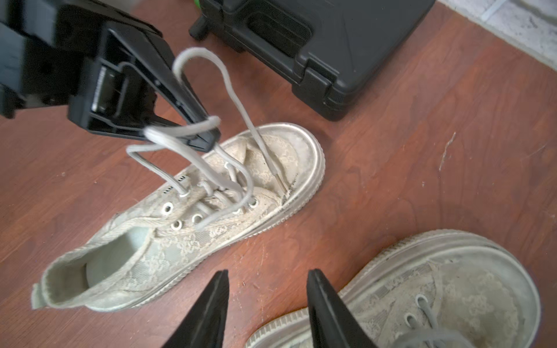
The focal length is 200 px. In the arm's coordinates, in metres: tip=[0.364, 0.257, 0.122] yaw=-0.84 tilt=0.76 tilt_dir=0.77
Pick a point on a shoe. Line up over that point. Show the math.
Shoe: at (206, 210)
Going straight down, the gripper lands at: (274, 257)
Error right in the image ≈ -0.052 m
Error up in the image ≈ 0.038 m
Image right, in the arm's axes = (cos(yaw), sin(yaw)) = (cos(-0.84), sin(-0.84)) = (0.667, -0.745)
Image up, in the arm's axes = (-sin(yaw), cos(yaw)) = (0.745, 0.667)
Move = error right × image right + error up × image up = -0.052 × (0.667, -0.745) + 0.038 × (0.745, 0.667) = (-0.006, 0.064) m
New position = tip + move = (0.364, 0.257) + (-0.006, 0.064) = (0.358, 0.321) m
Length of the move = √((-0.006)² + 0.064²) = 0.064 m
Lined up before the move (within 0.02 m)? 0.064 ≥ 0.02, so no
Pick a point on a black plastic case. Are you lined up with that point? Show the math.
Black plastic case: at (325, 42)
Going straight down, the gripper lands at: (274, 257)
Error right in the image ≈ 0.052 m
Error up in the image ≈ 0.188 m
Image right, in the arm's axes = (cos(yaw), sin(yaw)) = (cos(-0.84), sin(-0.84)) = (0.667, -0.745)
Image up, in the arm's axes = (-sin(yaw), cos(yaw)) = (0.745, 0.667)
Move = error right × image right + error up × image up = 0.052 × (0.667, -0.745) + 0.188 × (0.745, 0.667) = (0.175, 0.087) m
New position = tip + move = (0.364, 0.257) + (0.175, 0.087) = (0.539, 0.344) m
Length of the move = √(0.175² + 0.087²) = 0.195 m
Lined up (within 0.02 m)? 0.195 ≥ 0.02, so no
